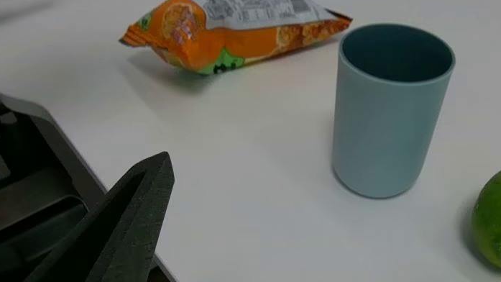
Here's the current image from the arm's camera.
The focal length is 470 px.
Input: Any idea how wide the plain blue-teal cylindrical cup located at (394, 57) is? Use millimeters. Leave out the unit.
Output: 65
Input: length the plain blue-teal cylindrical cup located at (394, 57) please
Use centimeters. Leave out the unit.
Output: 11.9
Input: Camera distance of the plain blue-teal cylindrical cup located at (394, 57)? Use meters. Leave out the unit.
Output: 0.327
